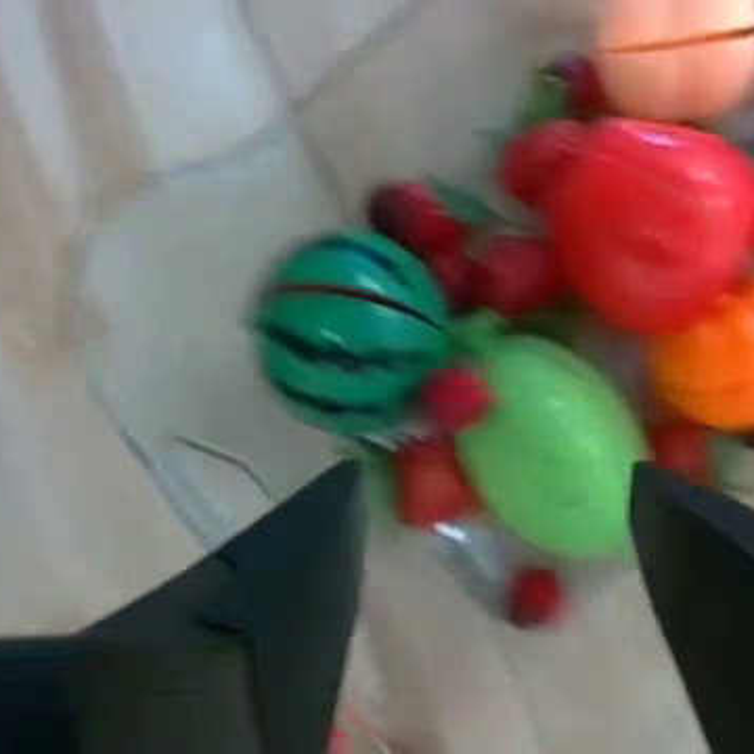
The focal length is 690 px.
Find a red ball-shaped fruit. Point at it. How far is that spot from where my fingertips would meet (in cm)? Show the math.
Where the fingertips would meet: at (518, 491), depth ≈ 10.9 cm
Red ball-shaped fruit: at (535, 600), depth ≈ 22.3 cm
Ahead = object depth - fingertip depth = 22.3 - 10.9 = 11.4 cm
Right of the fingertips ≈ 1.7 cm
Down from the fingertips ≈ 5.5 cm
Total distance = √(ahead² + right² + down²) = √(11.4² + 1.7² + 5.5²) = 12.8 cm
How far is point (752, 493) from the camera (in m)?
0.235
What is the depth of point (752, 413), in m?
0.197
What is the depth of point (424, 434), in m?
0.211
